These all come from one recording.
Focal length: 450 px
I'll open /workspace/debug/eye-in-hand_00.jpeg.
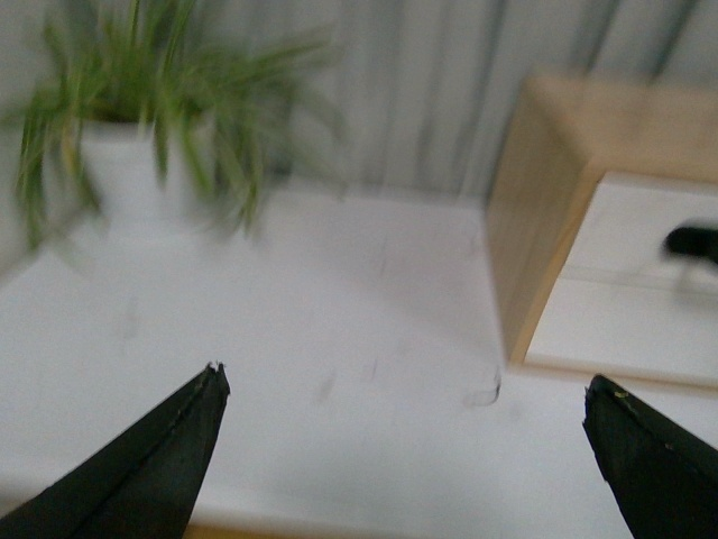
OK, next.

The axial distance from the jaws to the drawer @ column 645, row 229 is 217 millimetres.
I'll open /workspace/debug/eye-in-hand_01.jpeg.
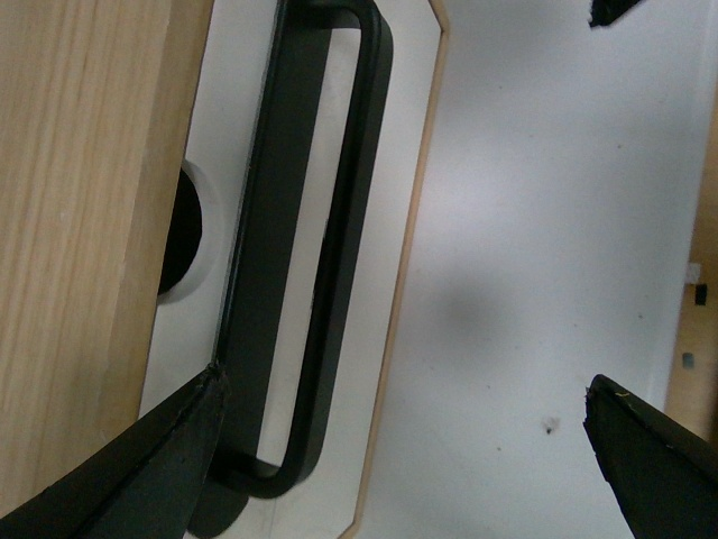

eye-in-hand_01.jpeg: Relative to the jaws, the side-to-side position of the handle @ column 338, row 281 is 16 millimetres to the left.
